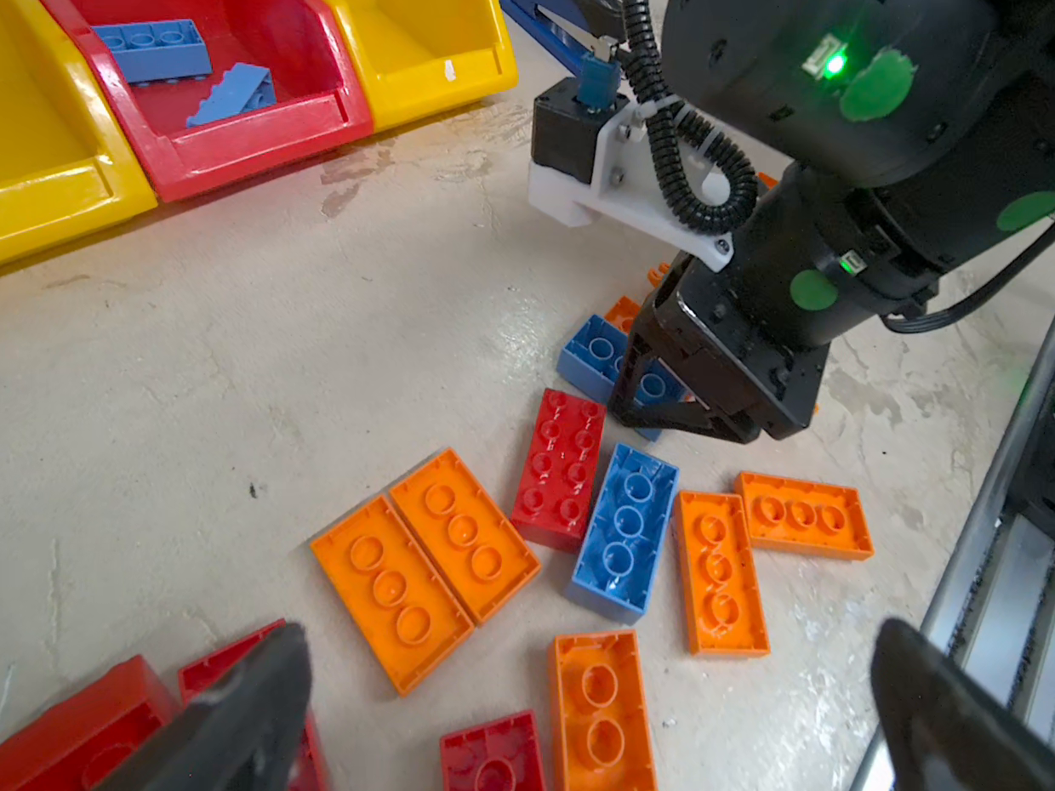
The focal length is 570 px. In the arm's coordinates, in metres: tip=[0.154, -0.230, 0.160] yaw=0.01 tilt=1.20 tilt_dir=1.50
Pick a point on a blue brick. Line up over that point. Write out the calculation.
Blue brick: pixel (613, 581)
Going straight down, the gripper lands at: (500, 753)
Offset right in the picture ~ 0.041 m
Offset up in the picture ~ 0.055 m
Picture right, in the arm's axes = (cos(yaw), sin(yaw)) = (cos(0.01), sin(0.01)) = (1.000, 0.010)
Picture up, in the arm's axes = (-sin(yaw), cos(yaw)) = (-0.010, 1.000)
Move = offset right * picture right + offset up * picture up = 0.041 * (1.000, 0.010) + 0.055 * (-0.010, 1.000) = (0.040, 0.055) m
New position = tip + move = (0.154, -0.230) + (0.040, 0.055) = (0.194, -0.175) m
Length of the move = sqrt(0.040**2 + 0.055**2) = 0.068 m
Lined up before moving (within 0.02 m)? 0.068 >= 0.02, so no
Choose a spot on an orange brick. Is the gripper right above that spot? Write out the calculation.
Orange brick: pixel (402, 606)
Going straight down, the gripper lands at: (500, 753)
Offset right in the picture ~ -0.041 m
Offset up in the picture ~ 0.044 m
Picture right, in the arm's axes = (cos(yaw), sin(yaw)) = (cos(0.01), sin(0.01)) = (1.000, 0.010)
Picture up, in the arm's axes = (-sin(yaw), cos(yaw)) = (-0.010, 1.000)
Move = offset right * picture right + offset up * picture up = -0.041 * (1.000, 0.010) + 0.044 * (-0.010, 1.000) = (-0.041, 0.044) m
New position = tip + move = (0.154, -0.230) + (-0.041, 0.044) = (0.113, -0.186) m
Length of the move = sqrt((-0.041)**2 + 0.044**2) = 0.060 m
Lined up (within 0.02 m)? 0.060 >= 0.02, so no
